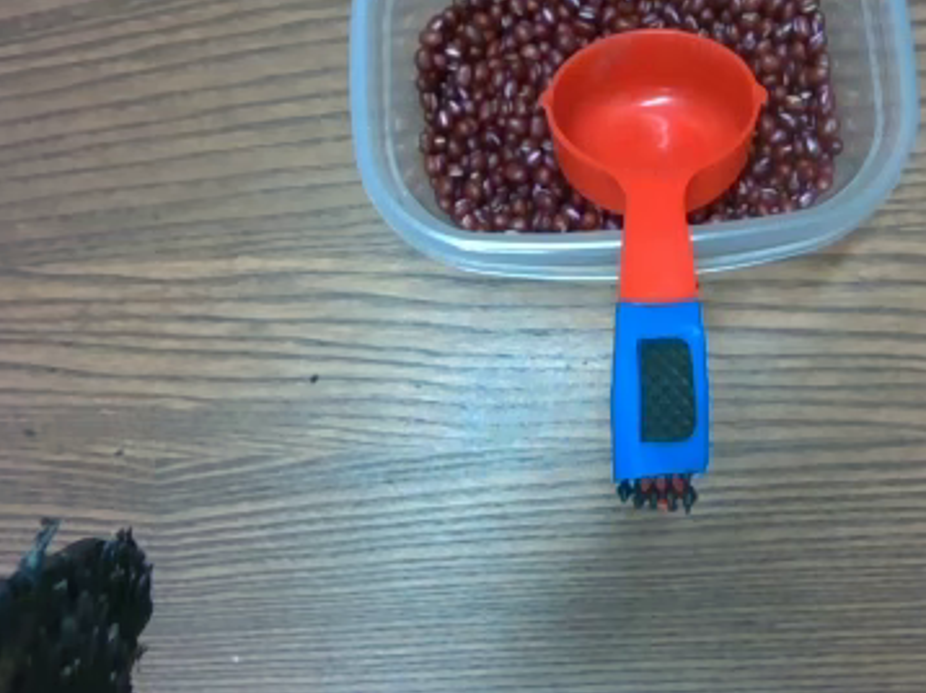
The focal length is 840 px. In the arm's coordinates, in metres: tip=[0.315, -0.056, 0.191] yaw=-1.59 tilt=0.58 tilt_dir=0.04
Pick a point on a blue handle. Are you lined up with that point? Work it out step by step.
Blue handle: at (658, 394)
Going straight down, the gripper lands at: (587, 463)
Offset right in the image: about 0.018 m
Offset up in the image: about 0.023 m
Image right, in the arm's axes = (cos(yaw), sin(yaw)) = (cos(-1.59), sin(-1.59)) = (-0.019, -1.000)
Image up, in the arm's axes = (-sin(yaw), cos(yaw)) = (1.000, -0.019)
Move = offset right * image right + offset up * image up = 0.018 * (-0.019, -1.000) + 0.023 * (1.000, -0.019) = (0.023, -0.018) m
Goal = tip + move = (0.315, -0.056) + (0.023, -0.018) = (0.338, -0.074) m
Length of the move = sqrt(0.023^2 + (-0.018)^2) = 0.029 m
Lined up (within 0.02 m)? 0.029 >= 0.02, so no
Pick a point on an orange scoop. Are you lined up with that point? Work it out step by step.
Orange scoop: at (653, 99)
Going straight down, the gripper lands at: (587, 463)
Offset right in the image: about 0.023 m
Offset up in the image: about 0.122 m
Image right, in the arm's axes = (cos(yaw), sin(yaw)) = (cos(-1.59), sin(-1.59)) = (-0.019, -1.000)
Image up, in the arm's axes = (-sin(yaw), cos(yaw)) = (1.000, -0.019)
Move = offset right * image right + offset up * image up = 0.023 * (-0.019, -1.000) + 0.122 * (1.000, -0.019) = (0.122, -0.025) m
Goal = tip + move = (0.315, -0.056) + (0.122, -0.025) = (0.437, -0.081) m
Length of the move = sqrt(0.122^2 + (-0.025)^2) = 0.125 m
Lined up (within 0.02 m)? 0.125 >= 0.02, so no
